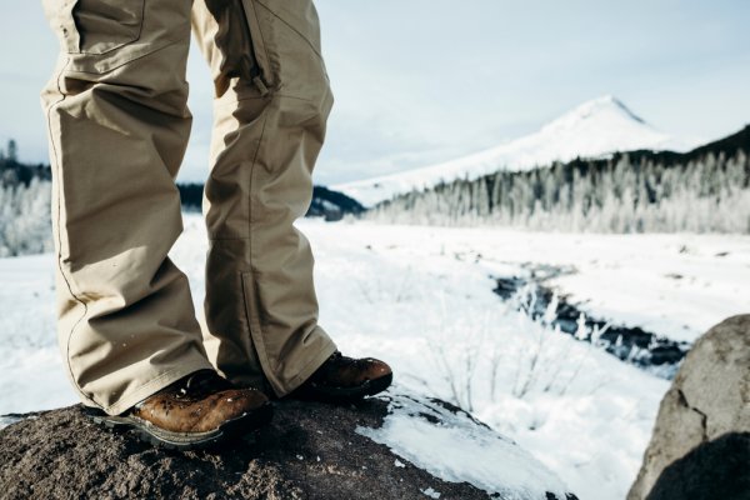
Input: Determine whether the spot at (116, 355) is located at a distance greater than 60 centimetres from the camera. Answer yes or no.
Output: Yes.
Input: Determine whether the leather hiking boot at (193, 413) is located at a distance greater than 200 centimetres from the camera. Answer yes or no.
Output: No.
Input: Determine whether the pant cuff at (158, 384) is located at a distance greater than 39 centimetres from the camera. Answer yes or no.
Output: Yes.
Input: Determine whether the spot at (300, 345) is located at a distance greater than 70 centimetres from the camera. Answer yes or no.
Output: Yes.
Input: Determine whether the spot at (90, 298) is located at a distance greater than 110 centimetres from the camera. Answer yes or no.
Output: No.
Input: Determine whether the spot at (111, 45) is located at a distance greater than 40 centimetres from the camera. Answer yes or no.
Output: Yes.
